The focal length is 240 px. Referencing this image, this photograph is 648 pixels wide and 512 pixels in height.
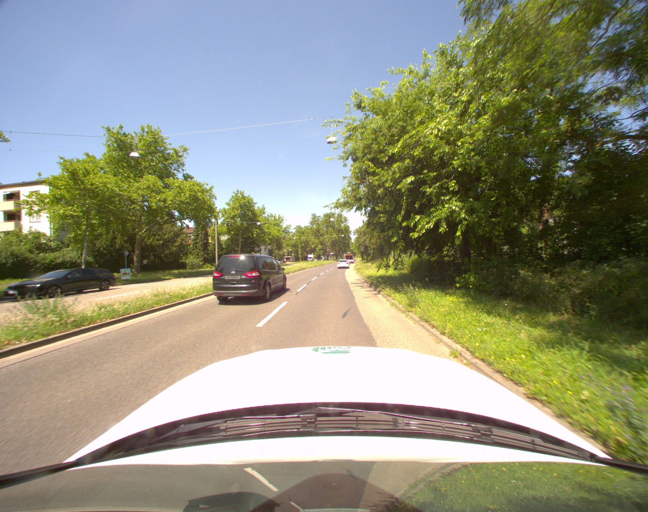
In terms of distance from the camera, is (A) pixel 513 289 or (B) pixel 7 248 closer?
(A) pixel 513 289

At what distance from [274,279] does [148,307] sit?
4091 mm

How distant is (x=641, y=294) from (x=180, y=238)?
159 ft

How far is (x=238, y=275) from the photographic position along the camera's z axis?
7324 millimetres

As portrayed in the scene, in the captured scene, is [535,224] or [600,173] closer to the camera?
[600,173]

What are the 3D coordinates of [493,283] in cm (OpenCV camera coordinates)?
(499, 85, 732)

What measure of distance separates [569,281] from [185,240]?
5190cm

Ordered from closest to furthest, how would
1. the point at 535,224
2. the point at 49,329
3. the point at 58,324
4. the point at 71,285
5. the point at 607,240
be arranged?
the point at 49,329 → the point at 58,324 → the point at 607,240 → the point at 535,224 → the point at 71,285

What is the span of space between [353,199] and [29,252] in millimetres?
37543

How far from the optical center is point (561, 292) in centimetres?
567

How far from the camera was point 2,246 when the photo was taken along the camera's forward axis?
2713 centimetres

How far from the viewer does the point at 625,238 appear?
20.1 feet

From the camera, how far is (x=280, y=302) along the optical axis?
339 inches

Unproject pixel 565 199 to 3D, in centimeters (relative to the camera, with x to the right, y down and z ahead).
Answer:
(700, -160, 716)

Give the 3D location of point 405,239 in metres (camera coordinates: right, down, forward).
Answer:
(3.59, -0.71, 11.27)

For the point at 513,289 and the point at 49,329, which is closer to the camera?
the point at 49,329

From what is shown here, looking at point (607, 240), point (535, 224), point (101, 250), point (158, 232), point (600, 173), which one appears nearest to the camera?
point (607, 240)

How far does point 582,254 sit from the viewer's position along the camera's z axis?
671 cm

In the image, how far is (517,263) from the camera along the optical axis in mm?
8181

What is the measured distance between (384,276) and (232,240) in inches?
1528

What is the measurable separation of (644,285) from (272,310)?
7.73 m

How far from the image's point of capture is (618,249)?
684cm

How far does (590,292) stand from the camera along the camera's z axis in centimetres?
495
